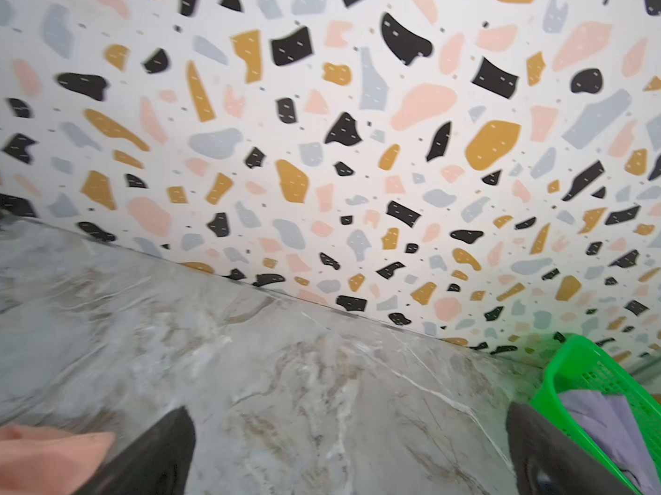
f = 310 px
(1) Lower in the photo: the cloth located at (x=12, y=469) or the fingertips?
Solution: The cloth located at (x=12, y=469)
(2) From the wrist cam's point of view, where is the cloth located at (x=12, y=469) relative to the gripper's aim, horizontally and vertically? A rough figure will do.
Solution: Left by 259 millimeters, then down by 165 millimeters
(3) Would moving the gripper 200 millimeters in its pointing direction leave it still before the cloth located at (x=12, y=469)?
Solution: No
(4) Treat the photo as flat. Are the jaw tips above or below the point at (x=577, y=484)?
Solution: Above
